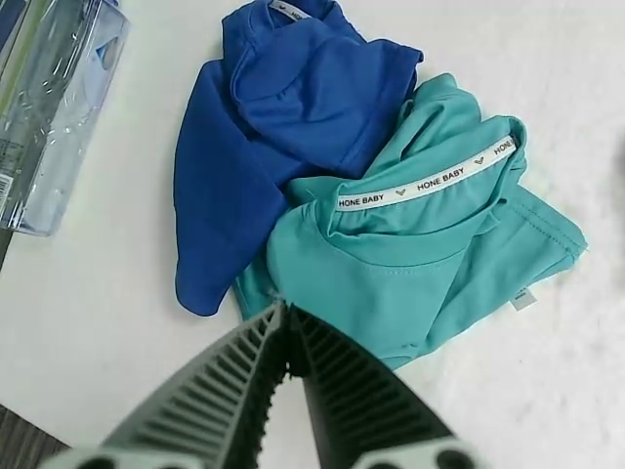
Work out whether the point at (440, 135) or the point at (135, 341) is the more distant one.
the point at (135, 341)
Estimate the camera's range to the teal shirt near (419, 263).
26.2 cm
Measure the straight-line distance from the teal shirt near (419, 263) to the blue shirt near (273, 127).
13.2 cm
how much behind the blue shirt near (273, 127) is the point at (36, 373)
8.6 cm
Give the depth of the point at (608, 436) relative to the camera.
26.3 cm
